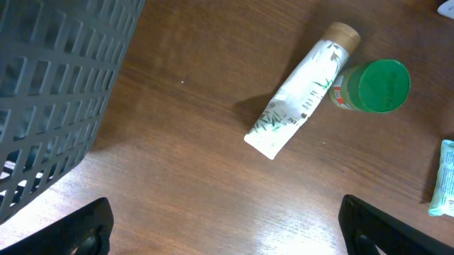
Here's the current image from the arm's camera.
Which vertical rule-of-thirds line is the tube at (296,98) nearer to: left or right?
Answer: Right.
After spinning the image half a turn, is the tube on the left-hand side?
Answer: Yes.
